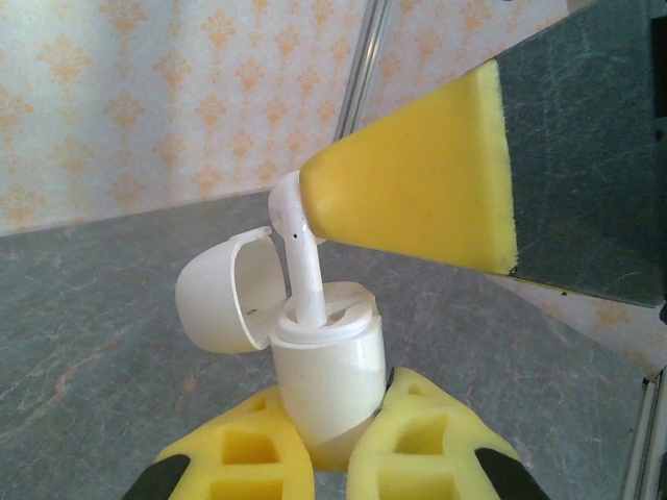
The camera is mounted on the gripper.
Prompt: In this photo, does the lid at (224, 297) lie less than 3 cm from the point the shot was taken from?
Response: no

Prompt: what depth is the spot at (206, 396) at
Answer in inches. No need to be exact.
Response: Depth: 16 in.

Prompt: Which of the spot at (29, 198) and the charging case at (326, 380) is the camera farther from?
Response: The more distant is the spot at (29, 198).

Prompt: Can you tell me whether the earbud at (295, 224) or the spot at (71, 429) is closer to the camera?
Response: That would be the earbud at (295, 224).

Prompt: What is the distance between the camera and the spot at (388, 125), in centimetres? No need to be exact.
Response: Maybe 7 cm.

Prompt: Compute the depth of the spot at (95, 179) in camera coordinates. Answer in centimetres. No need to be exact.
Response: 60 cm from the camera.

